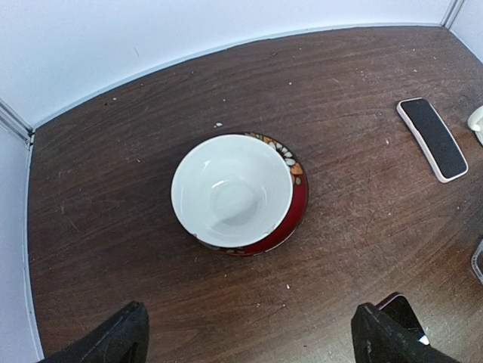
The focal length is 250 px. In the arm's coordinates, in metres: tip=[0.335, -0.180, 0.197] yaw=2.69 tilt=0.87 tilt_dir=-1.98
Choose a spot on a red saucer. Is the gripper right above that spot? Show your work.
Red saucer: pixel (300, 192)
Going straight down, the gripper lands at: (258, 308)
Error right in the picture ≈ 0.050 m
Error up in the picture ≈ 0.129 m
Picture right, in the arm's axes = (cos(yaw), sin(yaw)) = (cos(2.69), sin(2.69)) = (-0.900, 0.436)
Picture up, in the arm's axes = (-sin(yaw), cos(yaw)) = (-0.436, -0.900)
Move = error right × picture right + error up × picture up = 0.050 × (-0.900, 0.436) + 0.129 × (-0.436, -0.900) = (-0.101, -0.094) m
New position = tip + move = (0.335, -0.180) + (-0.101, -0.094) = (0.234, -0.274) m
Length of the move = √((-0.101)² + (-0.094)²) = 0.138 m
Lined up (within 0.02 m)? 0.138 ≥ 0.02, so no
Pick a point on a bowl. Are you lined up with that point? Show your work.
Bowl: pixel (232, 188)
Going straight down, the gripper lands at: (258, 308)
Error right in the picture ≈ -0.029 m
Error up in the picture ≈ 0.130 m
Picture right, in the arm's axes = (cos(yaw), sin(yaw)) = (cos(2.69), sin(2.69)) = (-0.900, 0.436)
Picture up, in the arm's axes = (-sin(yaw), cos(yaw)) = (-0.436, -0.900)
Move = error right × picture right + error up × picture up = -0.029 × (-0.900, 0.436) + 0.130 × (-0.436, -0.900) = (-0.031, -0.130) m
New position = tip + move = (0.335, -0.180) + (-0.031, -0.130) = (0.304, -0.310) m
Length of the move = √((-0.031)² + (-0.130)²) = 0.134 m
Lined up (within 0.02 m)? 0.134 ≥ 0.02, so no
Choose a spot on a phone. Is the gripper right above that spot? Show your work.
Phone: pixel (435, 139)
Going straight down, the gripper lands at: (258, 308)
Error right in the picture ≈ 0.284 m
Error up in the picture ≈ 0.220 m
Picture right, in the arm's axes = (cos(yaw), sin(yaw)) = (cos(2.69), sin(2.69)) = (-0.900, 0.436)
Picture up, in the arm's axes = (-sin(yaw), cos(yaw)) = (-0.436, -0.900)
Move = error right × picture right + error up × picture up = 0.284 × (-0.900, 0.436) + 0.220 × (-0.436, -0.900) = (-0.352, -0.074) m
New position = tip + move = (0.335, -0.180) + (-0.352, -0.074) = (-0.017, -0.254) m
Length of the move = √((-0.352)² + (-0.074)²) = 0.360 m
Lined up (within 0.02 m)? 0.360 ≥ 0.02, so no
